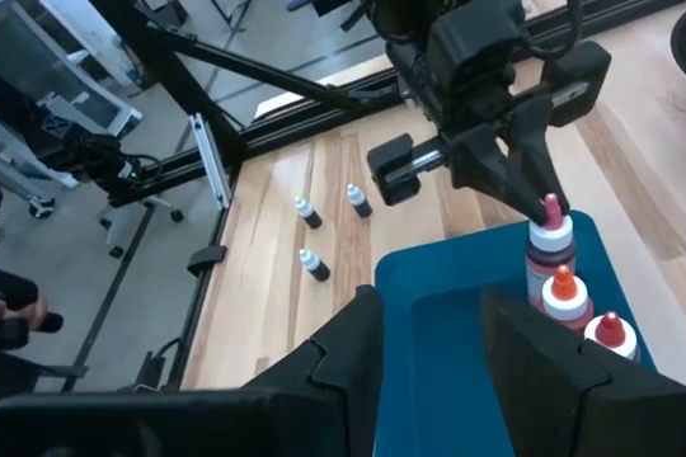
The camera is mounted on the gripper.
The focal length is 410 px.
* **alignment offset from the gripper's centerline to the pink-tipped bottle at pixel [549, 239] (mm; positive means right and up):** [+92, -44]
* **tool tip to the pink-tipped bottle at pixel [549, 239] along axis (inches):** 6.1
